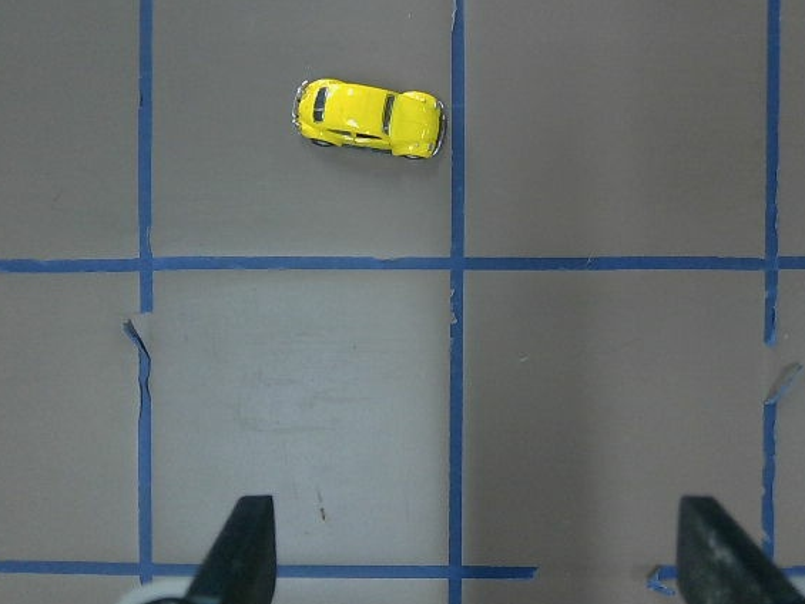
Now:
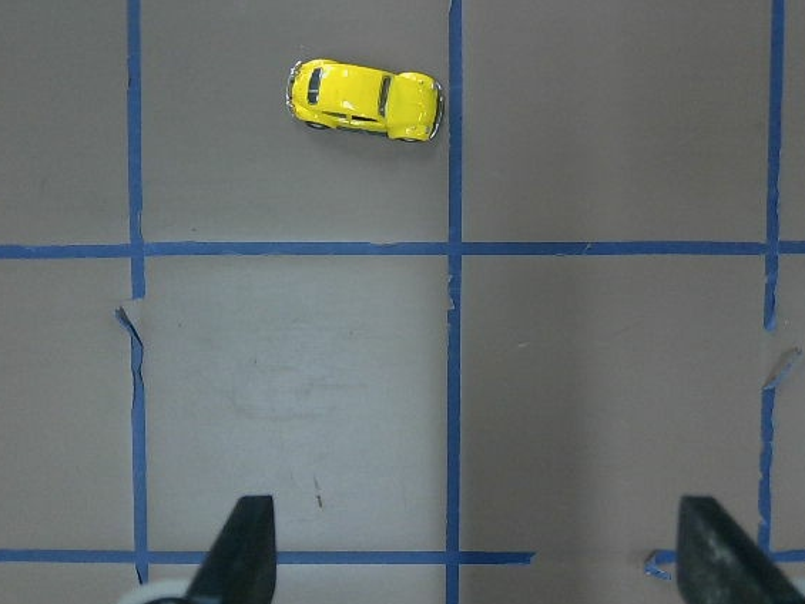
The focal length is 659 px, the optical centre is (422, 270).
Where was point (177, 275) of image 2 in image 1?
[184, 289]
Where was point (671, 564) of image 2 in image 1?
[673, 579]
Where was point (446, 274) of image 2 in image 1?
[448, 288]
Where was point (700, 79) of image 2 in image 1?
[698, 97]
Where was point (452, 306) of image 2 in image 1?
[454, 320]
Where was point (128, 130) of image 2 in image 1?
[139, 147]
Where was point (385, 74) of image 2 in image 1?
[389, 93]
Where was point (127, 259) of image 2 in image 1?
[136, 274]
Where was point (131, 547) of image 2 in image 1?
[136, 559]
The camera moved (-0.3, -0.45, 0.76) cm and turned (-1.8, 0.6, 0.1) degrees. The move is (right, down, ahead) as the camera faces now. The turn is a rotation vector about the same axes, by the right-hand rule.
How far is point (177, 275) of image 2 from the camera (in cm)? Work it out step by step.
In image 1: (184, 289)
Lens distortion: small
Corrected for the turn = (184, 289) rotated by (1.8, -0.6, -0.1) degrees = (176, 269)
Disparity in y = 269 - 275 = -6 px, too small to triangulate
Depth by eye ≈ 49.9 cm
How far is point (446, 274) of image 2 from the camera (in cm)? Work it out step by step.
In image 1: (448, 288)
Lens distortion: small
Corrected for the turn = (448, 288) rotated by (1.8, -0.6, -0.1) degrees = (441, 267)
Disparity in y = 267 - 274 = -7 px, too small to triangulate
Depth by eye ≈ 50.1 cm
